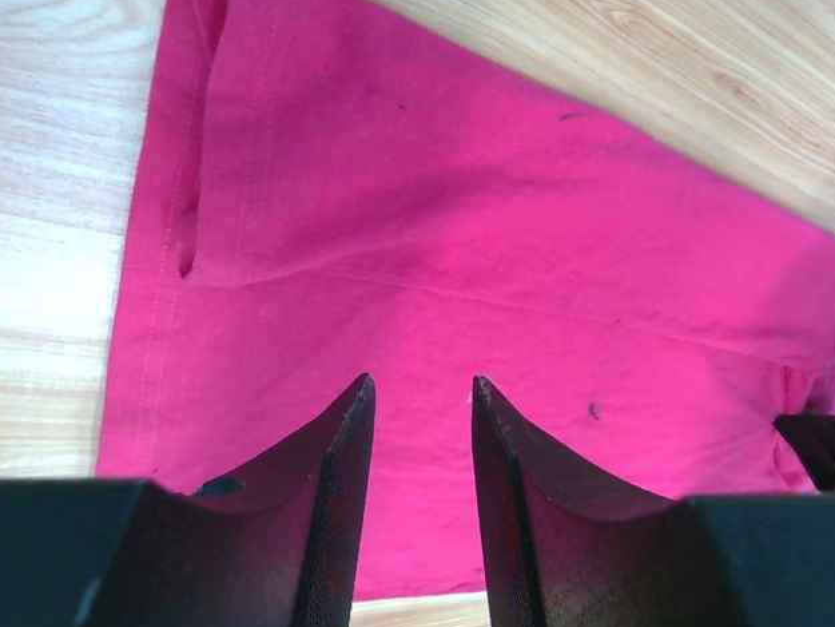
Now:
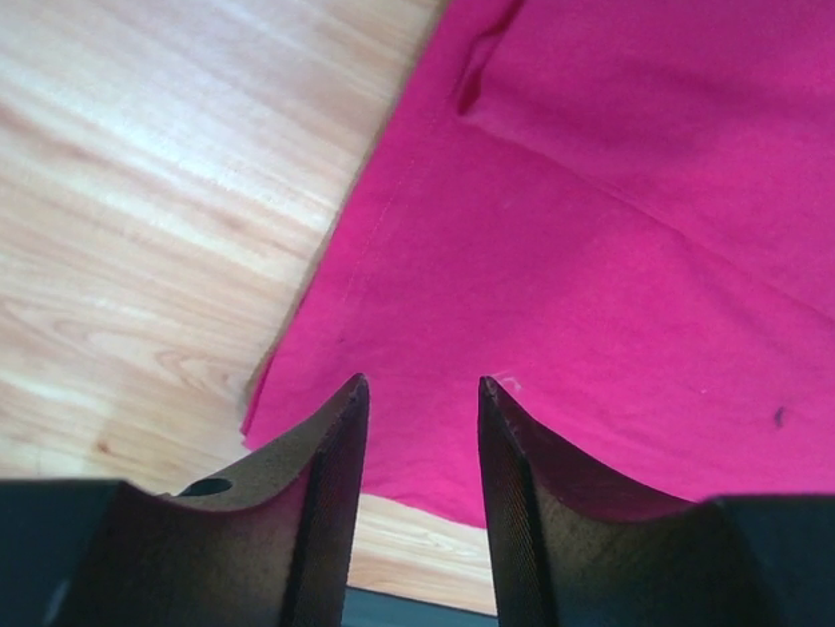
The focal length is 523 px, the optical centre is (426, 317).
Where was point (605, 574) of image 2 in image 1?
on the gripper
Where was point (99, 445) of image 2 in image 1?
hidden
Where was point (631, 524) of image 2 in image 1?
on the gripper
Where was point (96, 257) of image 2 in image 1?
[4, 421]
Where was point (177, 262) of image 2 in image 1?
[86, 399]
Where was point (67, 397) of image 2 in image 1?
hidden
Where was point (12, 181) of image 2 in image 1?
out of view
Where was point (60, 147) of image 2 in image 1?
out of view
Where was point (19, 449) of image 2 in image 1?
out of view
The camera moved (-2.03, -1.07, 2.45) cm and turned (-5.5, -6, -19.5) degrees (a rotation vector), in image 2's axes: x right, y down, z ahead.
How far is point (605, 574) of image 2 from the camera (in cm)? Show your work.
Match in image 1: it moves with the camera, so can't triangulate
Depth: about 5.0 cm
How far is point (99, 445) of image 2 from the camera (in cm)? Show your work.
Match in image 1: hidden, so can't triangulate
Depth: about 27.4 cm
